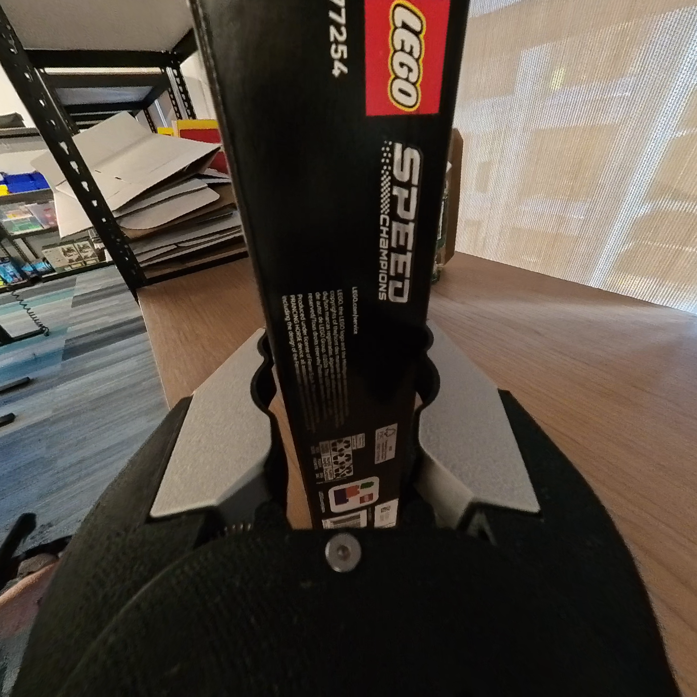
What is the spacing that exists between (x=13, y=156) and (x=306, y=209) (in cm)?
661.8

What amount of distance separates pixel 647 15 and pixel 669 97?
9.2 cm

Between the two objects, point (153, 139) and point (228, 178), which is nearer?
point (228, 178)

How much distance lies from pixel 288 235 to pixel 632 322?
0.495 metres

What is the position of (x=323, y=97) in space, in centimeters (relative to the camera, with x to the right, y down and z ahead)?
(-0.6, -5.7, 6.6)

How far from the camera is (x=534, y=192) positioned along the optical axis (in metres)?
0.484

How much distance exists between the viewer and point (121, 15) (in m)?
0.948

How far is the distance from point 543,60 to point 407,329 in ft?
1.834

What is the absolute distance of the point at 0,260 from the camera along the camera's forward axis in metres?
4.045

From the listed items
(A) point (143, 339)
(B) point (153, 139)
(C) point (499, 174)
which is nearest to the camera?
(C) point (499, 174)

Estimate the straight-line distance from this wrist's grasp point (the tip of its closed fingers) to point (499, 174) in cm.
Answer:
53.9

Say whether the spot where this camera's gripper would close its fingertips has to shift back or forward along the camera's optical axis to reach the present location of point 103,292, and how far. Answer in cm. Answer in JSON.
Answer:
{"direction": "forward", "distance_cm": 371.9}

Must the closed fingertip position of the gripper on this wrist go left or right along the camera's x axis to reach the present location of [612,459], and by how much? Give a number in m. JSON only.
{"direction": "right", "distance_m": 0.216}

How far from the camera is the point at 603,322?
38.8 centimetres

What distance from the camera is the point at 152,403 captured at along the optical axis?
2070 millimetres

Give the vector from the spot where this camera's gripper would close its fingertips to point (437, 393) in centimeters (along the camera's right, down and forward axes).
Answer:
(2.9, 2.7, -6.2)

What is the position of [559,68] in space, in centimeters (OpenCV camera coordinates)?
(29.0, -38.4, 40.1)

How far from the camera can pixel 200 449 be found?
73mm

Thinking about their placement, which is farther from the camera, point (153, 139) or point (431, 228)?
point (153, 139)

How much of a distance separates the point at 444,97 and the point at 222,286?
0.602 meters

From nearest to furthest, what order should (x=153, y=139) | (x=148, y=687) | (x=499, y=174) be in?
(x=148, y=687) < (x=499, y=174) < (x=153, y=139)

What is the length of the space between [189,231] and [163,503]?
0.827 meters

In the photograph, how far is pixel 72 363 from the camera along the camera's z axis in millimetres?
2556

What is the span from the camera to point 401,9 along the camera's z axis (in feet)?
0.202

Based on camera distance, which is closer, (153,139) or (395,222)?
(395,222)

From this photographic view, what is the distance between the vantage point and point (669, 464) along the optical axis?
0.756 feet

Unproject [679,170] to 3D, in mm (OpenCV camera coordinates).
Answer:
(399, -215, 353)
